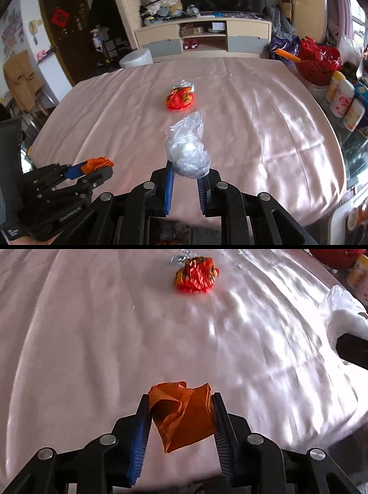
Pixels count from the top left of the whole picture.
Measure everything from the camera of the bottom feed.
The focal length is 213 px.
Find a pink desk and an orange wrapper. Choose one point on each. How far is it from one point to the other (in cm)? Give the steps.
Pink desk: at (44, 314), depth ≈ 22.8 cm
Orange wrapper: at (182, 419), depth ≈ 11.0 cm
Offset in the image plane ≈ 19.4 cm
Depth offset = 22.8 − 11.0 = 11.8 cm
Straight-line distance = √(offset in the image plane² + depth offset²) = √(19.4² + 11.8²) = 22.7 cm
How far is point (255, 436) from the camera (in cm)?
7.7
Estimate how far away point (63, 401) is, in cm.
16.9
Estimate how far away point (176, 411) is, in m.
0.111
